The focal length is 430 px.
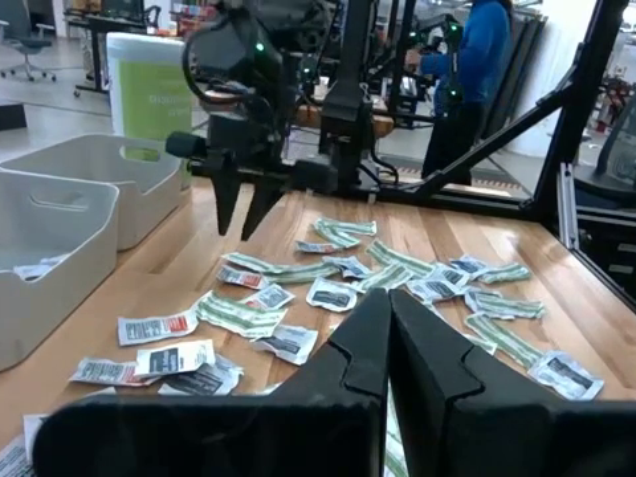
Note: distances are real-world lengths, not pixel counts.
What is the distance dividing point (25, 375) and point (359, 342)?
328 mm

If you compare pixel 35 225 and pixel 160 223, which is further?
pixel 160 223

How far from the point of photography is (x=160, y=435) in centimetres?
3.5

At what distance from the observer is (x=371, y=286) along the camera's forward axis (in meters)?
0.474

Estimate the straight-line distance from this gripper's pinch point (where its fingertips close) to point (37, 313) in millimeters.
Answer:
319

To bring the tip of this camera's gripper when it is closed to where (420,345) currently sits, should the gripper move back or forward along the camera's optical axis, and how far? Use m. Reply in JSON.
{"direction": "back", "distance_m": 0.034}

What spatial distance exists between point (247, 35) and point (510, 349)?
381 millimetres

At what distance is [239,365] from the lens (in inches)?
13.51

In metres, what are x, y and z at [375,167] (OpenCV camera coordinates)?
(0.108, -0.131, 0.788)

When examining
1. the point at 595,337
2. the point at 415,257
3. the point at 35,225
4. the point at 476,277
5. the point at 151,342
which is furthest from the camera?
the point at 415,257

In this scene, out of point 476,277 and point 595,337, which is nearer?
point 595,337

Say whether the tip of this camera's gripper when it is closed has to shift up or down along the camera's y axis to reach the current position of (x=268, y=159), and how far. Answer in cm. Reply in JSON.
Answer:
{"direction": "up", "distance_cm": 10.2}

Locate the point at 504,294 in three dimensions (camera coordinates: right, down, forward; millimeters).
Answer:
(219, 66, 488)

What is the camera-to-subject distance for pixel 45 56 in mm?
4910

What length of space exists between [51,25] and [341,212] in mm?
5530

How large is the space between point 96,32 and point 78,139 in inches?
186.33

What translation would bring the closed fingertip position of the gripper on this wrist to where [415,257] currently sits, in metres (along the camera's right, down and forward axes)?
(0.110, 0.005, 0.450)

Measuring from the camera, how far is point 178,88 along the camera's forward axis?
63.6cm

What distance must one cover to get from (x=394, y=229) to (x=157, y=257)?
0.331 meters

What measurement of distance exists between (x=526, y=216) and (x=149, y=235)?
61.5 cm

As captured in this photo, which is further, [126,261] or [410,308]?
[126,261]

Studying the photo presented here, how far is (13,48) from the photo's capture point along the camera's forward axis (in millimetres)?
4789

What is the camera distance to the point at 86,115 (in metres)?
4.272

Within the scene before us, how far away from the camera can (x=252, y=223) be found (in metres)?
0.486

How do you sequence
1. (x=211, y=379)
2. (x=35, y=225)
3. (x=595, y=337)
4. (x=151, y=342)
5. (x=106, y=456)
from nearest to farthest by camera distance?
(x=106, y=456)
(x=211, y=379)
(x=151, y=342)
(x=595, y=337)
(x=35, y=225)

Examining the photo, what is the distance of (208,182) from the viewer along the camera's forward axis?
0.746 m

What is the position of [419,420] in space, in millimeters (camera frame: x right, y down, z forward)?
(18, 32, 74)
